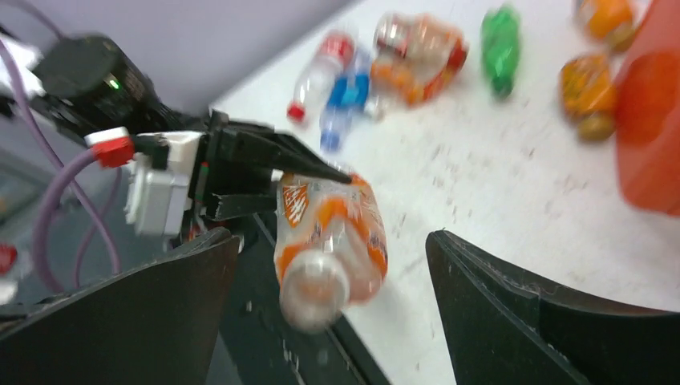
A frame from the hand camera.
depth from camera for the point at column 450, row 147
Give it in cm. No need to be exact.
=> 54cm
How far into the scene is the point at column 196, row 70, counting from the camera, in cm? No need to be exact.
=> 72cm
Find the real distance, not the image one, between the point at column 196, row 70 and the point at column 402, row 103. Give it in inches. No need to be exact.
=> 17in
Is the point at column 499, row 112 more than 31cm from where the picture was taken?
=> yep
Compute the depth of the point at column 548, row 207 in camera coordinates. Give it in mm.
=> 459mm
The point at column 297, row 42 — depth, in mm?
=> 802mm
